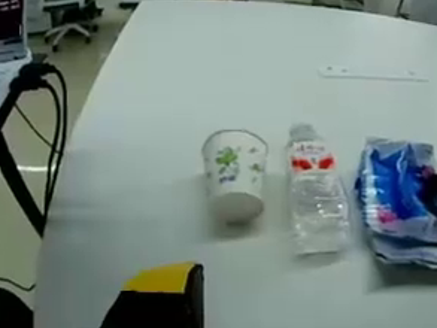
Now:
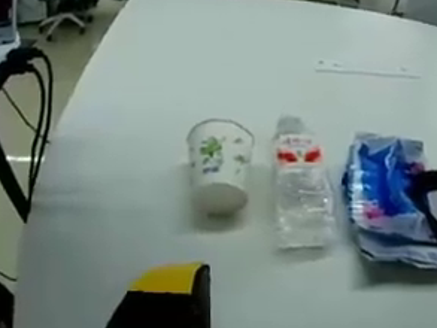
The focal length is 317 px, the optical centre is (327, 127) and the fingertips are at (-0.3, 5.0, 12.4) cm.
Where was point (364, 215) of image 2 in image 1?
[378, 219]
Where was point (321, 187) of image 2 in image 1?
[335, 192]
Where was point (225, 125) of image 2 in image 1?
[240, 135]
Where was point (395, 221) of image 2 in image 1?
[408, 224]
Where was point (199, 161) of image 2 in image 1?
[215, 171]
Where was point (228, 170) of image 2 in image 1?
[244, 179]
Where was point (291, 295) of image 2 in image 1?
[308, 300]
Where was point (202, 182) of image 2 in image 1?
[219, 192]
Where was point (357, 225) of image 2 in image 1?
[371, 229]
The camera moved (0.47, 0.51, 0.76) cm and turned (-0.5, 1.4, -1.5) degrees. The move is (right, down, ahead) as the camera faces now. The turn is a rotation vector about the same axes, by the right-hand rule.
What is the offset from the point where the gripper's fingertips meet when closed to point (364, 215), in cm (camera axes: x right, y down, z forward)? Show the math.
Same point in image 1: (378, 219)
Lens distortion: small
Corrected for the turn = (378, 219) rotated by (0.5, -1.4, 1.5) degrees = (368, 217)
Disparity in x = 368 − 364 = 4 px, too small to triangulate
Depth ≈ 32.1 cm
Right of the camera ≈ 3.9 cm
Down from the camera ≈ 9.2 cm
Offset = (right, down, depth) − fingertips = (3.9, 9.2, 32.1) − (-0.3, 5.0, 12.4) = (4.2, 4.2, 19.7) cm
If I closed now, would that point be between the fingertips? no
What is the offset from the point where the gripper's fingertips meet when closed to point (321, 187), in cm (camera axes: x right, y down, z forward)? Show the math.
Same point in image 1: (335, 192)
Lens distortion: small
Corrected for the turn = (335, 192) rotated by (0.5, -1.4, 1.5) degrees = (326, 189)
Disparity in x = 326 − 321 = 5 px, too small to triangulate
Depth ≈ 31.1 cm
Right of the camera = (x − centre x) × depth ÷ focal length = (321 − 327) × 31.1 ÷ 317 = -0.6 cm
Down from the camera = (y − centre y) × depth ÷ focal length = (187 − 127) × 31.1 ÷ 317 = 5.9 cm
Offset = (right, down, depth) − fingertips = (-0.6, 5.9, 31.1) − (-0.3, 5.0, 12.4) = (-0.3, 0.9, 18.7) cm
If I closed now, would that point be between the fingertips? no
